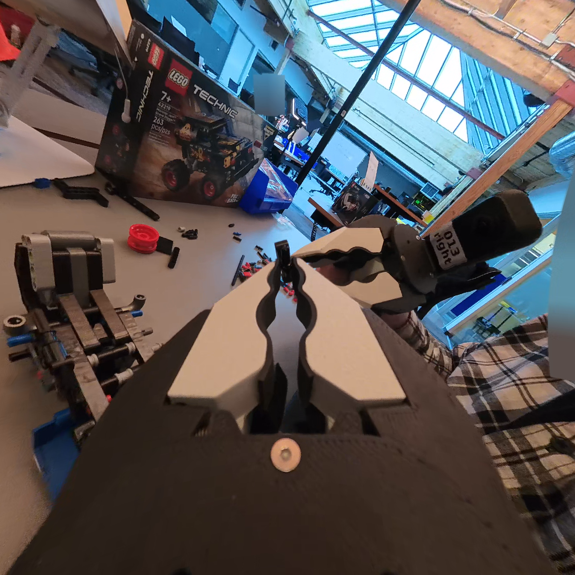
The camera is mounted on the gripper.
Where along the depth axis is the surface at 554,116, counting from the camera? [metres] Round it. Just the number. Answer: 2.8
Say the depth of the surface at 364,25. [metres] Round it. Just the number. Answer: 4.9
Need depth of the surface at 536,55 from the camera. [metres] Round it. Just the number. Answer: 2.8
